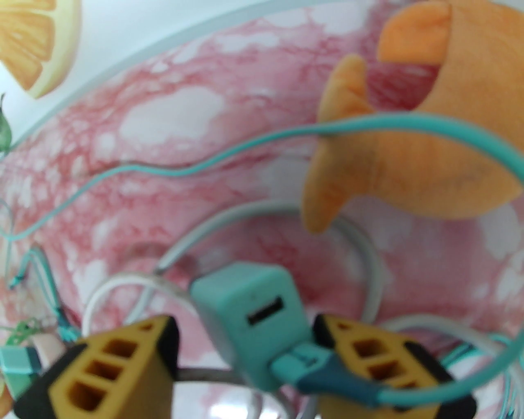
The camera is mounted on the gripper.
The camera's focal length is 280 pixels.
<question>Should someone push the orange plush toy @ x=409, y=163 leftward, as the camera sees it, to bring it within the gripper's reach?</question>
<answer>yes</answer>
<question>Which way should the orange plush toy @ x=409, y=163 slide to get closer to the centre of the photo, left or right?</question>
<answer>left</answer>
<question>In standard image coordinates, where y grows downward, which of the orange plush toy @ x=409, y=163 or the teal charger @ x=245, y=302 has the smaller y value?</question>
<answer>the orange plush toy</answer>
